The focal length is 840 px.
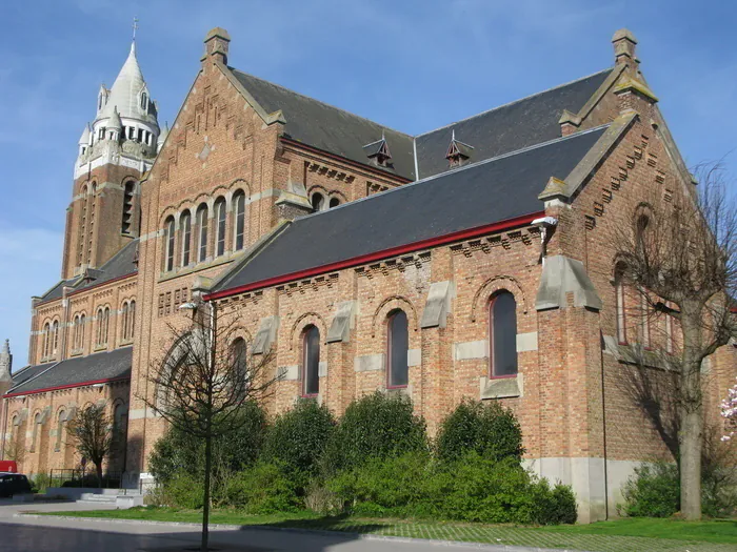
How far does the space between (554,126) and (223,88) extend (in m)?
14.5

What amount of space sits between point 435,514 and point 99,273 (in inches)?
1781

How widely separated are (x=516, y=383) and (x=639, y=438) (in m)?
3.52

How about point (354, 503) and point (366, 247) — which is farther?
point (366, 247)

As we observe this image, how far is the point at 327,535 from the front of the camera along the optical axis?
58.8 feet

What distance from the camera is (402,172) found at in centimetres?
3994

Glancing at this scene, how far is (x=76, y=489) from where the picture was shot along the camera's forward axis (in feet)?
128

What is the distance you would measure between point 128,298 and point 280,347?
92.5 ft

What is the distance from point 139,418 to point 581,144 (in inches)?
944

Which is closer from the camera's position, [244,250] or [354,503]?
[354,503]

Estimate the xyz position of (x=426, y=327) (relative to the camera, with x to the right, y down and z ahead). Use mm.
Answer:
(1573, 1388, 22734)

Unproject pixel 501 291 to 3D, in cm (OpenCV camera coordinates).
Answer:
(348, 41, 2206)

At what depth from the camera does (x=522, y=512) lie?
736 inches

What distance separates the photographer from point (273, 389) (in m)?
28.2

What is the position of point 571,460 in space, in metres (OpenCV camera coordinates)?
(4.64, 4.22, 19.36)

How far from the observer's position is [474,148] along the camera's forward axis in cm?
3831

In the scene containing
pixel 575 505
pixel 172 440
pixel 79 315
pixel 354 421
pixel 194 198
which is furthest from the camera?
pixel 79 315

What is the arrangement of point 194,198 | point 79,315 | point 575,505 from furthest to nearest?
point 79,315 → point 194,198 → point 575,505

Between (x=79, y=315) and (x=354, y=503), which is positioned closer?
(x=354, y=503)

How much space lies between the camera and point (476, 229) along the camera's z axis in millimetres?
22266

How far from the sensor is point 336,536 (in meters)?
17.6

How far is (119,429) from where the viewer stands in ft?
147

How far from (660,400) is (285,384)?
465 inches
